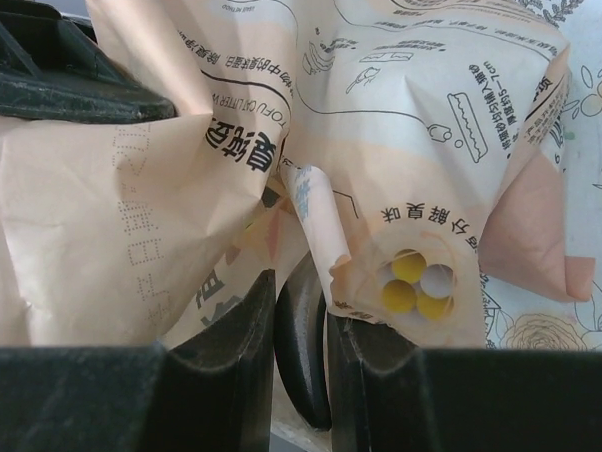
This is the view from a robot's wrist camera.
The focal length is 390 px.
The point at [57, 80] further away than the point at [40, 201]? Yes
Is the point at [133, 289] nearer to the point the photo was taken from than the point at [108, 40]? Yes
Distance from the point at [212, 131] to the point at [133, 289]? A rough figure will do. Around 49 mm
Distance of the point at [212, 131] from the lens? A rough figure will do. Around 113 mm
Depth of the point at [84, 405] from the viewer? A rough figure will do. Around 32 mm
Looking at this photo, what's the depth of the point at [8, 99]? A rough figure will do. Around 101 mm
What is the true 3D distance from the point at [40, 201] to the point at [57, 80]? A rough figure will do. Around 41 mm
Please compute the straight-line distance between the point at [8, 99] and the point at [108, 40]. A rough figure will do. Around 34 mm
